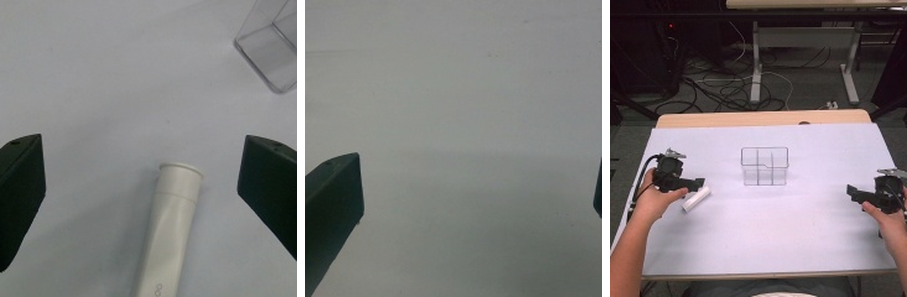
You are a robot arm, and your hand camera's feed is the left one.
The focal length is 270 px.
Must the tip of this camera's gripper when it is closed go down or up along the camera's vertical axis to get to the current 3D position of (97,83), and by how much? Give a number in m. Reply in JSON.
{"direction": "up", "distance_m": 0.049}

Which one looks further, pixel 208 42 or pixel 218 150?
pixel 208 42

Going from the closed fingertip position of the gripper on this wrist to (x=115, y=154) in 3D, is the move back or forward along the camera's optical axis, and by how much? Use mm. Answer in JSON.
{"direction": "forward", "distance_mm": 62}

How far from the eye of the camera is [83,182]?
0.164m

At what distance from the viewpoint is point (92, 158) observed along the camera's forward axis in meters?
0.171

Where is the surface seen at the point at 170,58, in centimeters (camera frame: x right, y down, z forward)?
(1.6, -6.9, 20.9)

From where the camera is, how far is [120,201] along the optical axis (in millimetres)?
163

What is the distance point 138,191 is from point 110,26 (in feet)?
0.445

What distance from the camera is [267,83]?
21.1 centimetres

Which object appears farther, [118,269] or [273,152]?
[118,269]

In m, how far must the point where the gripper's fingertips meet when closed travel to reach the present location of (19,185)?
0.053

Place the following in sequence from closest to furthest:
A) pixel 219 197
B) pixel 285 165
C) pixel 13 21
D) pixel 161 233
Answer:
pixel 285 165
pixel 161 233
pixel 219 197
pixel 13 21

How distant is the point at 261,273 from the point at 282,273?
0.042ft

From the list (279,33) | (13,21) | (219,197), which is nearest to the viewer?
(219,197)

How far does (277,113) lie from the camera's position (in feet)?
0.665

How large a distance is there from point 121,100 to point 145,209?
0.254 ft

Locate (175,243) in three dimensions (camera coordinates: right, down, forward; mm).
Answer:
(13, 49, 140)

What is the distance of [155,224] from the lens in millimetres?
144

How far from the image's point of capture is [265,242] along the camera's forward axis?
0.546 feet

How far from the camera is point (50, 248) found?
0.148 meters

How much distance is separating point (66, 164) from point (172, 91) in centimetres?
9.2

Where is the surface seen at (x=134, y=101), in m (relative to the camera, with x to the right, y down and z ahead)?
(-0.010, -0.033, 0.191)

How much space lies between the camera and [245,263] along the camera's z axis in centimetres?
16.0

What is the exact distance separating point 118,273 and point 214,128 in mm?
113

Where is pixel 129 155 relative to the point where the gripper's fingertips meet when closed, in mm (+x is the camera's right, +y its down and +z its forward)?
(-13, 2, 63)

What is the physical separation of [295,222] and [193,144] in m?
0.104
